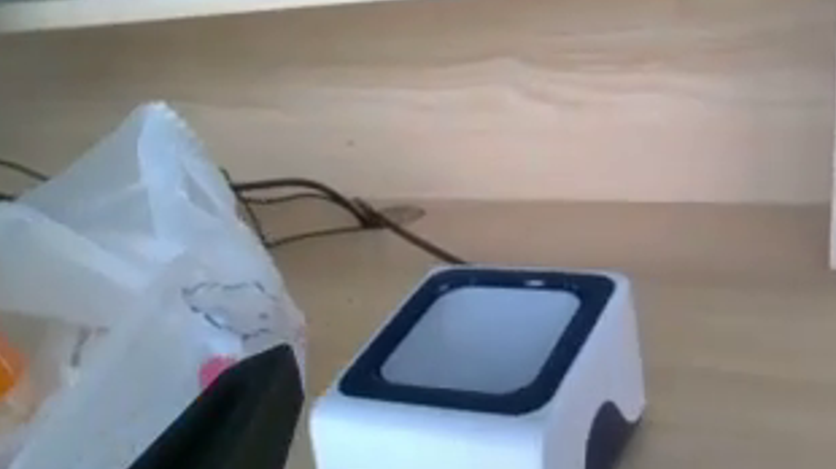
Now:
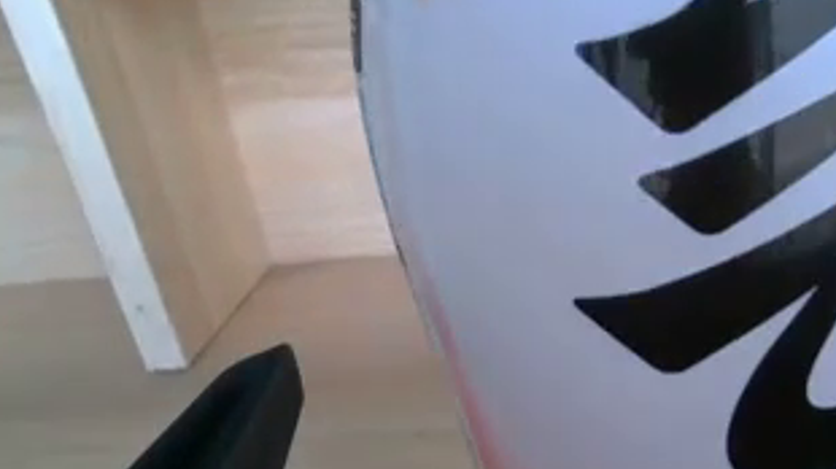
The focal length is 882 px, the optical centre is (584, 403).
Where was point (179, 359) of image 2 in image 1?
out of view
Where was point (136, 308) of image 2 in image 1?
out of view
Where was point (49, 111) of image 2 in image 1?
out of view
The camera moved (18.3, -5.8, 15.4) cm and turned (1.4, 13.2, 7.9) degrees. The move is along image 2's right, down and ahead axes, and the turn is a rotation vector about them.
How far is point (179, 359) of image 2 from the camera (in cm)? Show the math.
Same point in image 1: out of view, so can't triangulate
Estimated depth ≈ 34.8 cm
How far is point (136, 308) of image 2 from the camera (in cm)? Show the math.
Same point in image 1: out of view, so can't triangulate
Estimated depth ≈ 33.7 cm
